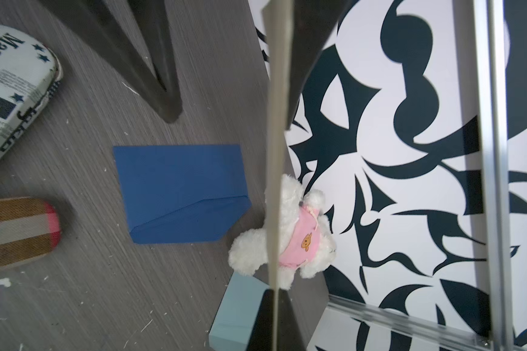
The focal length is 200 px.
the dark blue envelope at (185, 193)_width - 14.6 cm
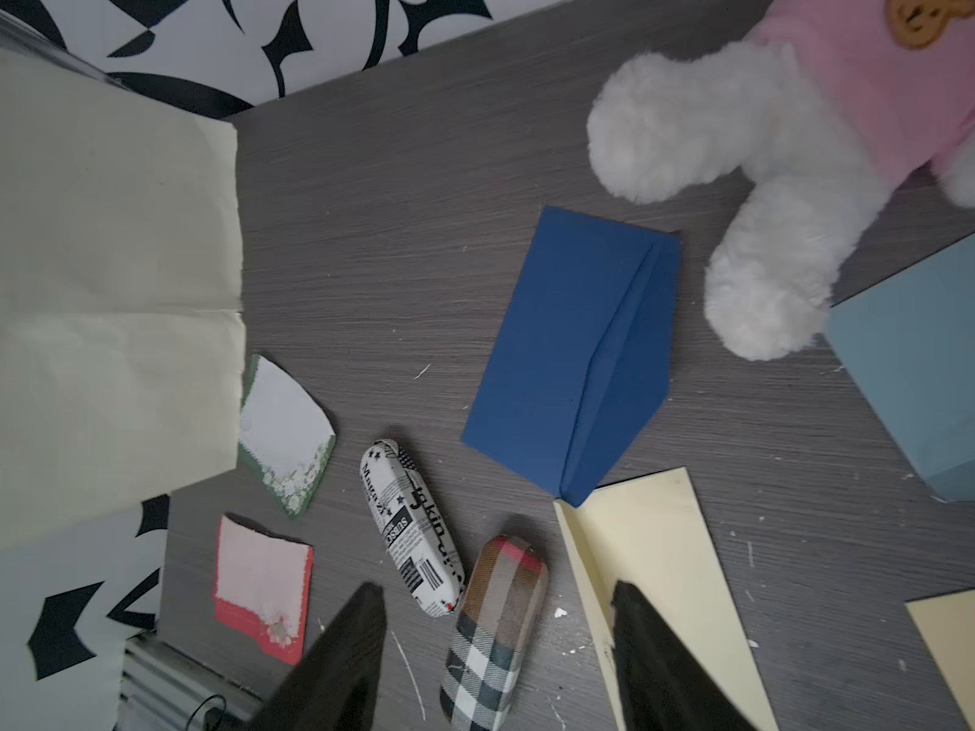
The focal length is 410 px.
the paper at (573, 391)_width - 15.2 cm
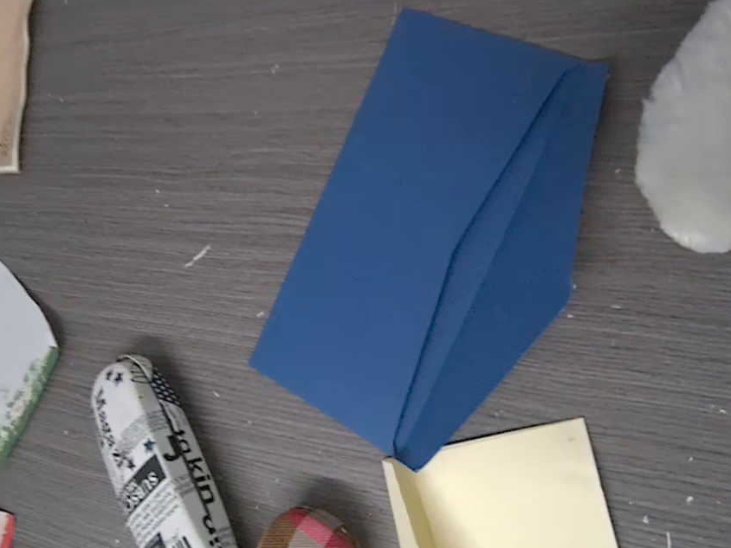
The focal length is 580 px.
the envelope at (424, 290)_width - 15.5 cm
